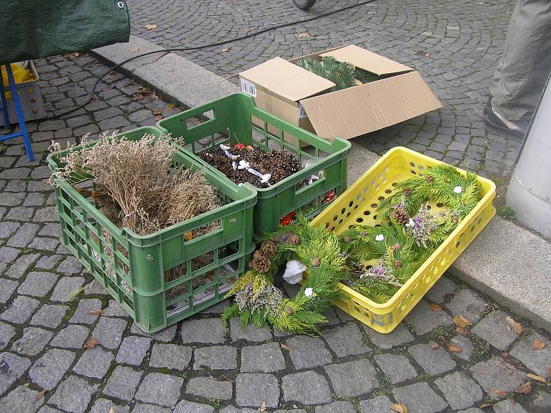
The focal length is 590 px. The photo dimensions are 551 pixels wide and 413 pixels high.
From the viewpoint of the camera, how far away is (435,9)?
6.54m

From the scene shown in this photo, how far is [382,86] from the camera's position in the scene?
3.95m

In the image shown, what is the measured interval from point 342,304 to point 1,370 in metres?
1.55

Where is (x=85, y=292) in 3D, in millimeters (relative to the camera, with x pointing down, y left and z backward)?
(435, 960, -2958)

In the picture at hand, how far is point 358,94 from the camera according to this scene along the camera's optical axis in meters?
3.84

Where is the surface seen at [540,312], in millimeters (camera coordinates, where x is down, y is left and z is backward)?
(505, -1259, -2790)

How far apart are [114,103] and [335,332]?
2904mm

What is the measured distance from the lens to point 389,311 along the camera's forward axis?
102 inches

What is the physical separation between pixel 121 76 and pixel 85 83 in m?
0.32

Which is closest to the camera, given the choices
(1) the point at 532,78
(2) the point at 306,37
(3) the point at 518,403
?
(3) the point at 518,403

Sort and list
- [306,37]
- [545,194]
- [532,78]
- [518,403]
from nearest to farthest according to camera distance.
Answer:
[518,403]
[545,194]
[532,78]
[306,37]

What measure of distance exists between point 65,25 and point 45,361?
2.02 metres

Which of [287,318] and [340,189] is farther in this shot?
[340,189]

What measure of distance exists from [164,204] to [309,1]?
14.1 ft

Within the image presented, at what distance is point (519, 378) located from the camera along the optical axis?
254 centimetres

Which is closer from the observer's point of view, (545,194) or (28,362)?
(28,362)

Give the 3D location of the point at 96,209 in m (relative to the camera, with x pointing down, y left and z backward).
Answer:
(0.02, 0.80, -2.62)

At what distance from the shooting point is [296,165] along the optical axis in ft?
10.9

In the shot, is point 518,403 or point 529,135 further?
point 529,135

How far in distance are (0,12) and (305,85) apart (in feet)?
5.99

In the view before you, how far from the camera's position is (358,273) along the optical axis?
9.65 feet

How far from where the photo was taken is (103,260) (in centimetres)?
284

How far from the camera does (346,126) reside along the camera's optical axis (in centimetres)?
374
